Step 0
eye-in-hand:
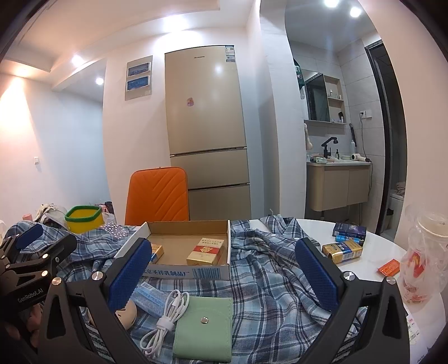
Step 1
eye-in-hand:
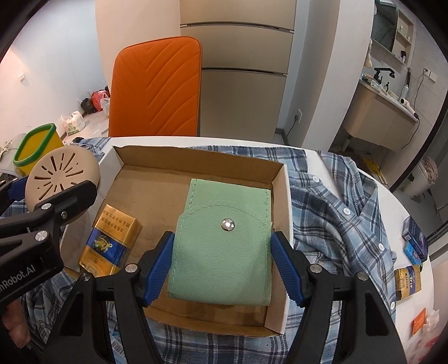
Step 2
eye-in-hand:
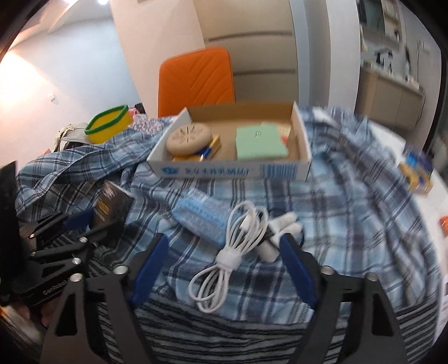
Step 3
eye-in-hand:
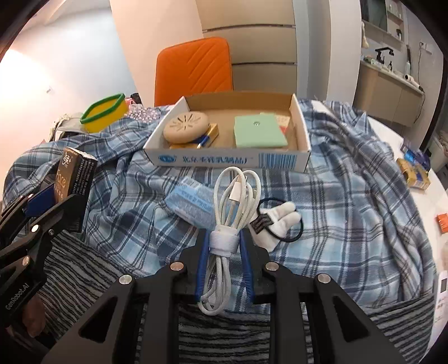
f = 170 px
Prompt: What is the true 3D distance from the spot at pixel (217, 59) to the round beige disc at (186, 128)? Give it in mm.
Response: ~405 mm

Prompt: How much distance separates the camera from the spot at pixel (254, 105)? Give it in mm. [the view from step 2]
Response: ~322 mm

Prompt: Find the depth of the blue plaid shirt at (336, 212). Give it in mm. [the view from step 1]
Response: ~173 mm

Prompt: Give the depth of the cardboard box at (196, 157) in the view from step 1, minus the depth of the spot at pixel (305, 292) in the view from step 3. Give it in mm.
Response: 149 mm

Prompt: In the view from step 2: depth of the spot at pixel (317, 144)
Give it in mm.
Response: ~265 mm

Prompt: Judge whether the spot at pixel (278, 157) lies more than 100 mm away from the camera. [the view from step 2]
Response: yes

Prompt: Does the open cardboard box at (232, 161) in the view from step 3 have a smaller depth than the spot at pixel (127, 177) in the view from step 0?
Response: yes

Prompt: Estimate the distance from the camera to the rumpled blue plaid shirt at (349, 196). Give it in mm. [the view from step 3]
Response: ~181 mm

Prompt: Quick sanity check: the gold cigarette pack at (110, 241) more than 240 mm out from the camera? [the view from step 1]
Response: no

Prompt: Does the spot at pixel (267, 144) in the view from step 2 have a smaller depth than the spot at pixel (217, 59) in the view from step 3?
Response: yes

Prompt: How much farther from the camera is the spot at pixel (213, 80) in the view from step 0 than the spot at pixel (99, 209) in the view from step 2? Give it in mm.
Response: 855 mm

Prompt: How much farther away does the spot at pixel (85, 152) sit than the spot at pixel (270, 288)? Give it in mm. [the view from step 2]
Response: ~121 mm

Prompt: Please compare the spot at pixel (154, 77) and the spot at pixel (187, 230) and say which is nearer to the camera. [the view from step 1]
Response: the spot at pixel (187, 230)

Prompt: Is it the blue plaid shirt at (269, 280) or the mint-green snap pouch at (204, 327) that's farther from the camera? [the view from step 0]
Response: the blue plaid shirt

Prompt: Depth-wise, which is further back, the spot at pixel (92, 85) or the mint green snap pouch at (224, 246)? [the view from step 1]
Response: the spot at pixel (92, 85)

